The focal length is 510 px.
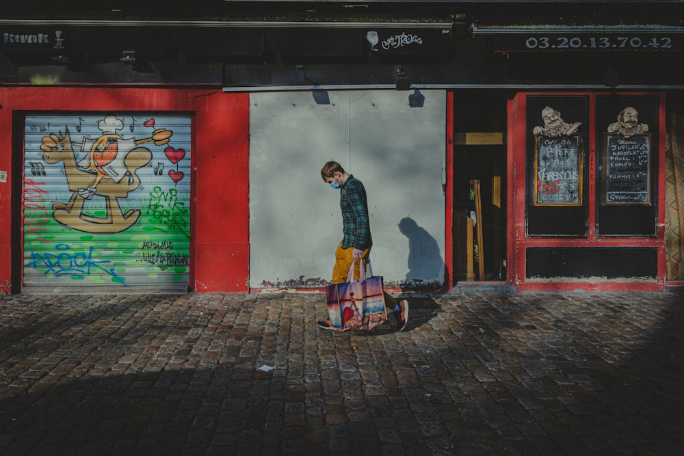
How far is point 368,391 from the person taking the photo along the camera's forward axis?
13.6 ft

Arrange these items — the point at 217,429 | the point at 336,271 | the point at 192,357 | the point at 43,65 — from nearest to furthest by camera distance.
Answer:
the point at 217,429
the point at 192,357
the point at 336,271
the point at 43,65

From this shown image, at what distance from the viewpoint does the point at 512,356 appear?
5020 millimetres

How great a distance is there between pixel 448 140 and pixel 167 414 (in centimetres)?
585

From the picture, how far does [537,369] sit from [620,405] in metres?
0.87

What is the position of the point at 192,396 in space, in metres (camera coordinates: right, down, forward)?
(-1.19, 1.34, 4.04)

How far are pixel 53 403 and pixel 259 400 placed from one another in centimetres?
155

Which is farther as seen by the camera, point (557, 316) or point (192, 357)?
point (557, 316)

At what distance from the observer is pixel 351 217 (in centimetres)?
574

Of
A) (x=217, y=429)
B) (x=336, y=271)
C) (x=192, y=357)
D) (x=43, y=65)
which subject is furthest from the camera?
(x=43, y=65)

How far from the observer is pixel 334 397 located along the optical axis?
404 centimetres

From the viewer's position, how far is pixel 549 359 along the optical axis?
491cm

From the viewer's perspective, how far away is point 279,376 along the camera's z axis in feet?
14.6

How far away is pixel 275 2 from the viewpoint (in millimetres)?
7715

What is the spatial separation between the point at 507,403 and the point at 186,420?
7.89 feet

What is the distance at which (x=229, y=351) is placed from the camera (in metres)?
5.14

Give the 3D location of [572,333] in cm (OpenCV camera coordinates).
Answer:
(262, 120, 580)

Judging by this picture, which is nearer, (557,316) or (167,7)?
(557,316)

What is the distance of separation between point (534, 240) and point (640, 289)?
73.3 inches

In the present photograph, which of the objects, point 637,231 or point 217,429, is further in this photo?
point 637,231

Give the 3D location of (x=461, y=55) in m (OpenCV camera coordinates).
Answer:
(1.84, -2.66, 7.85)

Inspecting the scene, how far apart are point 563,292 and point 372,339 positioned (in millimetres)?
3982

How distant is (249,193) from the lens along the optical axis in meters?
7.90
